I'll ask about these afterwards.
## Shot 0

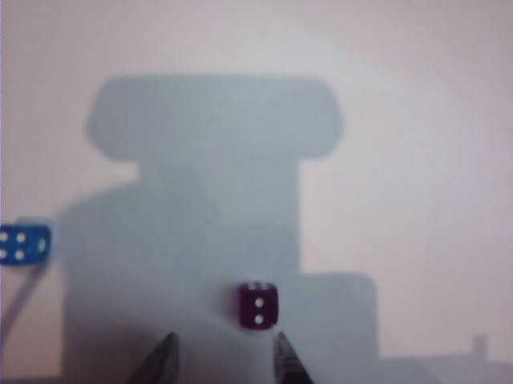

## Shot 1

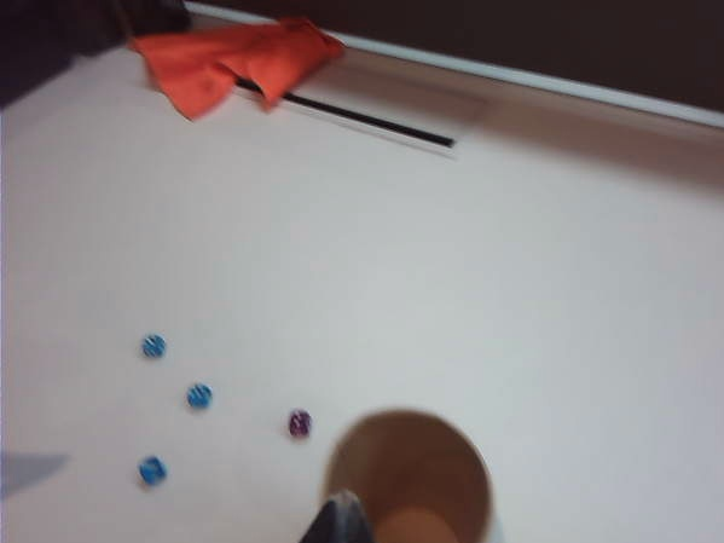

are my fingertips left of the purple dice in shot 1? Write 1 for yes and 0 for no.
0
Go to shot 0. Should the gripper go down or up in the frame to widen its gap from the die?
down
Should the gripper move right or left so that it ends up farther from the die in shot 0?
right
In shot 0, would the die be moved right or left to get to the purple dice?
right
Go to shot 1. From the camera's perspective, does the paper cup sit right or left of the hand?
right
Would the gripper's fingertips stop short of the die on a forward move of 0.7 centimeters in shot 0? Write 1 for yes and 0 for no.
1
